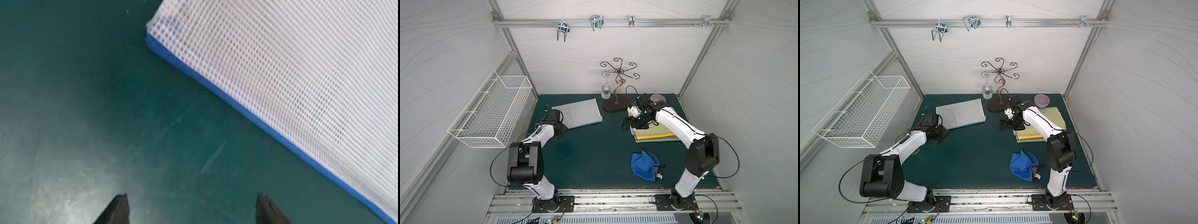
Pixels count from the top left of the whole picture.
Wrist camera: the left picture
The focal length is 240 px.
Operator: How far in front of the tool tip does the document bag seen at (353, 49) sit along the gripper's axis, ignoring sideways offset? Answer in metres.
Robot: Approx. 0.101 metres.
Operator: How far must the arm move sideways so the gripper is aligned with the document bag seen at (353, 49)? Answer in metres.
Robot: 0.115 metres to the right.
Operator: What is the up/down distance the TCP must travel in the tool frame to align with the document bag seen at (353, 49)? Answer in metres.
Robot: 0.029 metres up.
